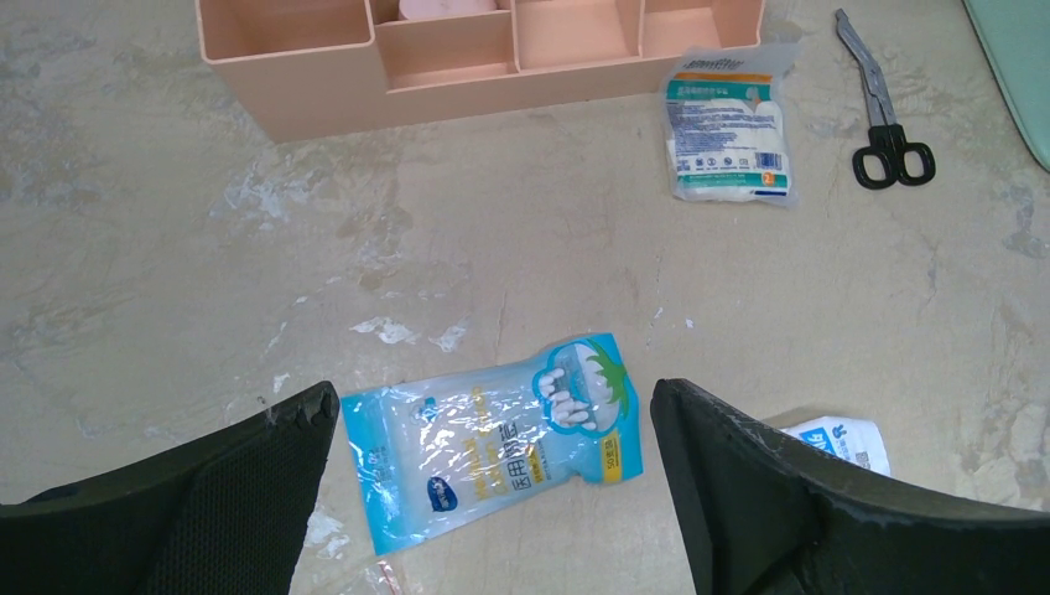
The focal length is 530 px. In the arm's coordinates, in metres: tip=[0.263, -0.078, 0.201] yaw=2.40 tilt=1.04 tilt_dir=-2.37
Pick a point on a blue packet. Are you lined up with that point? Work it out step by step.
Blue packet: pixel (490, 453)
Where the gripper would land if lowered straight down: (489, 402)
Offset right in the image ≈ 0.001 m
Offset up in the image ≈ -0.029 m
Image right, in the arm's axes = (cos(yaw), sin(yaw)) = (cos(2.40), sin(2.40)) = (-0.737, 0.675)
Image up, in the arm's axes = (-sin(yaw), cos(yaw)) = (-0.675, -0.737)
Move = offset right × image right + offset up × image up = 0.001 × (-0.737, 0.675) + (-0.029) × (-0.675, -0.737) = (0.019, 0.022) m
Target = tip + move = (0.263, -0.078) + (0.019, 0.022) = (0.282, -0.056) m
Length of the move = √(0.019² + 0.022²) = 0.029 m
Lined up (within 0.02 m)? 0.029 ≥ 0.02, so no
